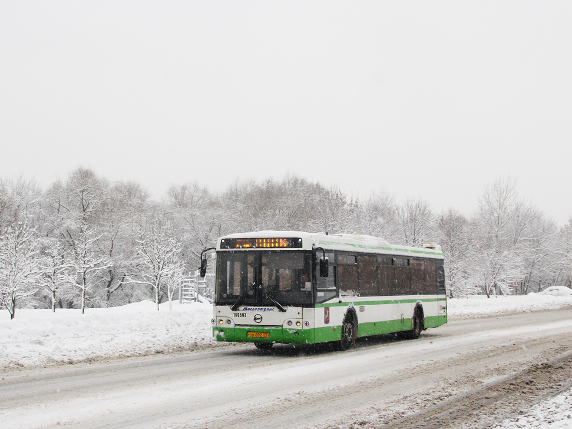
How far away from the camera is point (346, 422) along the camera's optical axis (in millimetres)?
7160

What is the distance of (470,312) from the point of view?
3518cm

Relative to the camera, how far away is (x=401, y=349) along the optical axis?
612 inches

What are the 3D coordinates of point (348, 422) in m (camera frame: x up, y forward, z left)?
(-2.55, 7.13, -0.76)

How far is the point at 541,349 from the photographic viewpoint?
15150 mm

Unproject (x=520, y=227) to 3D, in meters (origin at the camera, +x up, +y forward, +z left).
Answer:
(-1.57, 69.07, -27.67)

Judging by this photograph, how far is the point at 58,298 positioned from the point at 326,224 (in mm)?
26355

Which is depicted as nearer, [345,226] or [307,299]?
[307,299]

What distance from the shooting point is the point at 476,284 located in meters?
59.1

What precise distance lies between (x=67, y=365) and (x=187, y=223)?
178ft

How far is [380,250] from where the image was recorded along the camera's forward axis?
17.3m

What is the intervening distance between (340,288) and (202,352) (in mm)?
3865

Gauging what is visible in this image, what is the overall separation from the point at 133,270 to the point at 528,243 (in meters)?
45.4

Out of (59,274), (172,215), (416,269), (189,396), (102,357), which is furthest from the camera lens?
(172,215)

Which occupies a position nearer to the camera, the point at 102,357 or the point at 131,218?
the point at 102,357

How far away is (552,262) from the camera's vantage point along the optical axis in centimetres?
7296

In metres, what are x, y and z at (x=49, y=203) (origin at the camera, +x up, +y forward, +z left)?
(1.11, 59.50, 24.26)

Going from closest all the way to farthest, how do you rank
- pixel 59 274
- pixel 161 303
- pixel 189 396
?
pixel 189 396 < pixel 59 274 < pixel 161 303

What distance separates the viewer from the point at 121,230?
58269 mm

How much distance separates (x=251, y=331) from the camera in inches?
543

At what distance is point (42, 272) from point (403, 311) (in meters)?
25.9

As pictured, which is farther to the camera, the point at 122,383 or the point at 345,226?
the point at 345,226

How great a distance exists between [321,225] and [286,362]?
4541 cm
